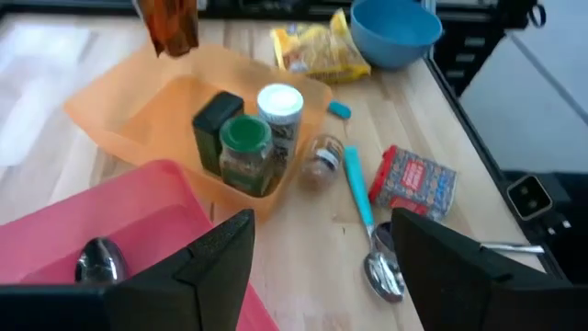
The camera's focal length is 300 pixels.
Question: Where is the snack packet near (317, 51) vertically in the frame compared to the small jar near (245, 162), up or down?
a. up b. down
Answer: a

Question: If the robot picked up the small jar and set it down at the snack packet, would the object move farther from the camera or closer to the camera?
a. closer b. farther
Answer: b

Question: If the small jar were pushed to the orange bin near (133, 109), would it move closer to the viewer or farther from the viewer?
a. closer b. farther
Answer: b

Question: right or left: where does the snack packet have to go to get to the orange bin near (133, 109)?
a. left b. right
Answer: a

Question: State whether the fingertips appear to the right or left of the small jar in the image.
a. right b. left
Answer: a

Question: Is the orange bin near (133, 109) down or up from the small jar as it appears in the image?
a. up b. down
Answer: a

